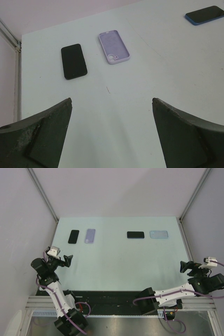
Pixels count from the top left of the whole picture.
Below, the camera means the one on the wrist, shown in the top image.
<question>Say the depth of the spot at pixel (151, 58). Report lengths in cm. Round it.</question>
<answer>Seen from the camera, the spot at pixel (151, 58) lies at a depth of 44 cm.</answer>
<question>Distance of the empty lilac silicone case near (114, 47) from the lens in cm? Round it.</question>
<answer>The distance from the camera to the empty lilac silicone case near (114, 47) comes out to 47 cm.</answer>
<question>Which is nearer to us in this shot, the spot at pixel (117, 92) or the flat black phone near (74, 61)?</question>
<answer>Of the spot at pixel (117, 92) and the flat black phone near (74, 61), the shallower in depth is the spot at pixel (117, 92).</answer>
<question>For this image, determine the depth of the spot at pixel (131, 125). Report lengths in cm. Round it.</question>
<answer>The spot at pixel (131, 125) appears at a camera distance of 33 cm.</answer>
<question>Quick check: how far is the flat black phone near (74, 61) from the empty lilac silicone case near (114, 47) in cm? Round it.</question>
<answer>In the real scene, the flat black phone near (74, 61) and the empty lilac silicone case near (114, 47) are separated by 14 cm, point to point.</answer>
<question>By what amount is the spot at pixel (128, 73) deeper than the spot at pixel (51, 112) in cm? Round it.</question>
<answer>Depth-wise, the spot at pixel (128, 73) exceeds the spot at pixel (51, 112) by 31 cm.</answer>
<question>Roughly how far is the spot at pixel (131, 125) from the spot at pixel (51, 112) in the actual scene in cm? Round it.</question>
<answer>The direct distance between the spot at pixel (131, 125) and the spot at pixel (51, 112) works out to 26 cm.</answer>
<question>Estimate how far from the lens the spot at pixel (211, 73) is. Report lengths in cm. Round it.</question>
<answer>The spot at pixel (211, 73) has a depth from the camera of 39 cm.</answer>
